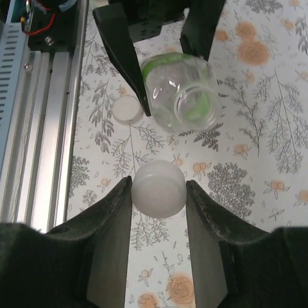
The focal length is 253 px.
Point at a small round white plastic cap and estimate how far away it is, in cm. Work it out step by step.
Location: (158, 187)
Edges: (159, 160), (159, 218)
Apparent size = 218 − 160 = 58 px
True size ≈ 3.2 cm
Depth = focal length × true size / apparent size = 253 × 3.2 / 58 = 14.0 cm
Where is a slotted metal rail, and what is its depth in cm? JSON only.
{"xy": [14, 128], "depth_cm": 34.5}
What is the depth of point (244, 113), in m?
0.340
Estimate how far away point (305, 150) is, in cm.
32.1
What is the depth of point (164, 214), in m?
0.140
